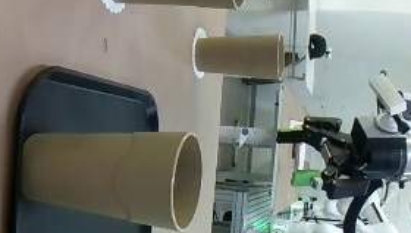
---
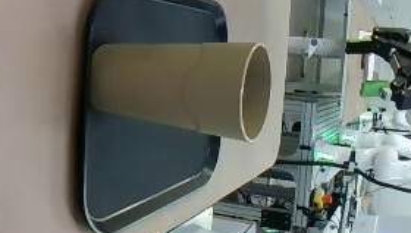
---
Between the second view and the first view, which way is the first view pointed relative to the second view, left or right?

Right

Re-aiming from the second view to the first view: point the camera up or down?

Up

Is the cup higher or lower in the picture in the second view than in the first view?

Higher

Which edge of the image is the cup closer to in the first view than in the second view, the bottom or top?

Bottom

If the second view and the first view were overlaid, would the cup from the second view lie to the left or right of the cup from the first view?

Right

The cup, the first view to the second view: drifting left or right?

Right

